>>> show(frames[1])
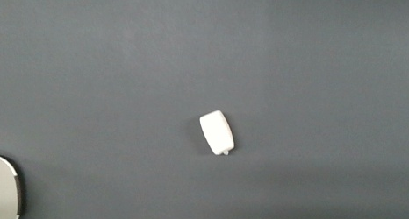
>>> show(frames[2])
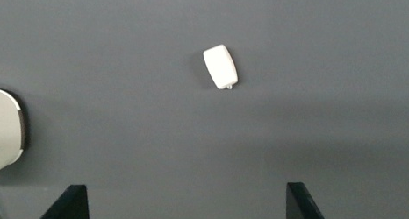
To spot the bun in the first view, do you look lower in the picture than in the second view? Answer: yes
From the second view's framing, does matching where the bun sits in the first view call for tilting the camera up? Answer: yes
